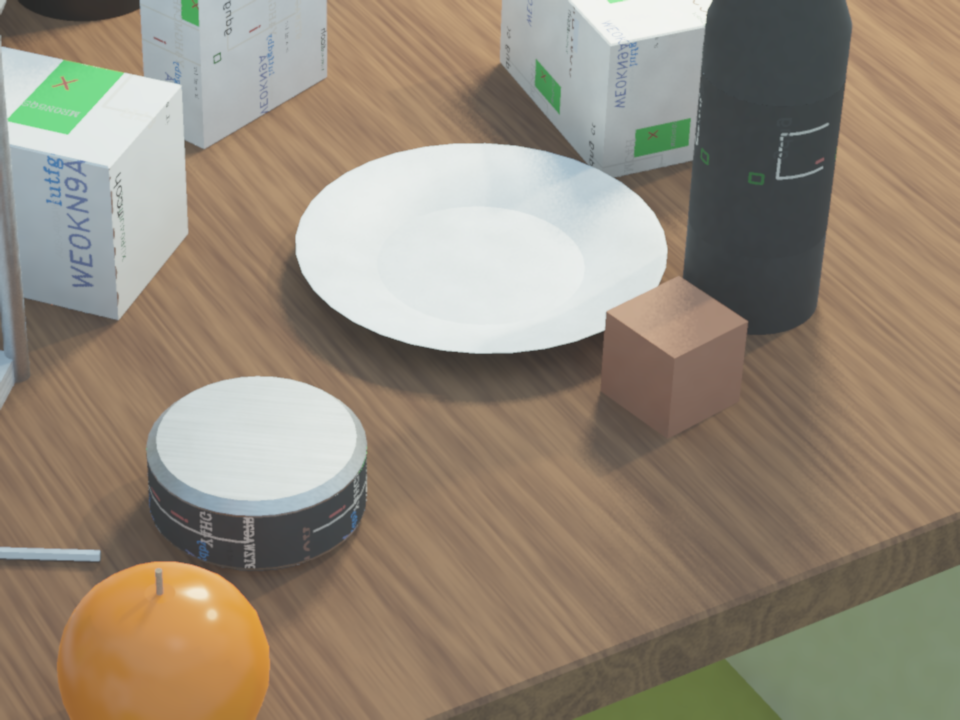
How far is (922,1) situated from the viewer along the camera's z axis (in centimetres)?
140.5

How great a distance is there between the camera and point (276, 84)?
50.97 inches

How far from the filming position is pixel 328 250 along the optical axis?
1.184 m

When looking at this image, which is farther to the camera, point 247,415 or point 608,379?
point 608,379

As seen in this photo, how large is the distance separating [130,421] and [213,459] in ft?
0.281

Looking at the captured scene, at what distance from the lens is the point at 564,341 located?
1130 mm

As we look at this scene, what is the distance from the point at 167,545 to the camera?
1.042 m

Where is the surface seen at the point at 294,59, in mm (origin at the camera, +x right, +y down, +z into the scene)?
(-89, -145, 1298)

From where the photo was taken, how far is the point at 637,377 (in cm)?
110.4

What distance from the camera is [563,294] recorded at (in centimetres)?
117.7

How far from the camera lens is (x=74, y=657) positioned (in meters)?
0.916

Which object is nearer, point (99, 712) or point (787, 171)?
point (99, 712)

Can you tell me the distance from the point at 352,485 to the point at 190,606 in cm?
13.0

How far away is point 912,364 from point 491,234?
199 mm

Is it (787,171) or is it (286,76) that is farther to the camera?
(286,76)

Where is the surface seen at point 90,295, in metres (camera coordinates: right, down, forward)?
(-0.167, -0.028, 1.155)

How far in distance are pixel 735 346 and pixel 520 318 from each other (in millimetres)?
105
